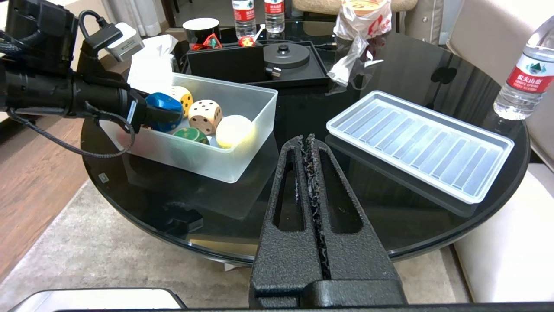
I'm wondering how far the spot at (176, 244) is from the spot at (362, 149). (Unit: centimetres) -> about 32 centimetres
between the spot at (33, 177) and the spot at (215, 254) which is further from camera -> the spot at (33, 177)
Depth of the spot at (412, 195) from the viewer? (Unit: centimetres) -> about 41 centimetres
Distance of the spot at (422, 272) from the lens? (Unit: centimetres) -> about 74 centimetres
